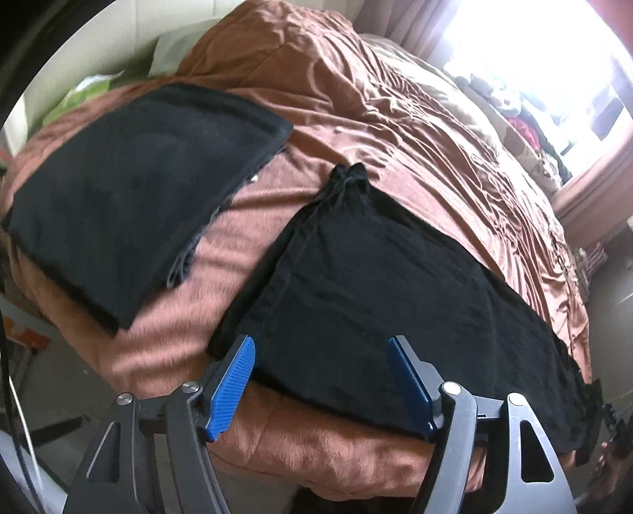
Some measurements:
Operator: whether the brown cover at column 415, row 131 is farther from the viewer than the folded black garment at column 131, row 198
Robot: yep
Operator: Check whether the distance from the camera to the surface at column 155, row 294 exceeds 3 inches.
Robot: yep
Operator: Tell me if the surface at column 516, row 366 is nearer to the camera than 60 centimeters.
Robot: yep
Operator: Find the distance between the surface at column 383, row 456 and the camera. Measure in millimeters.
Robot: 146 millimeters
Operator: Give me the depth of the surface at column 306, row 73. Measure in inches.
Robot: 12 inches
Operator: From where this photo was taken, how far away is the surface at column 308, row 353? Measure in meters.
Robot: 0.16 meters
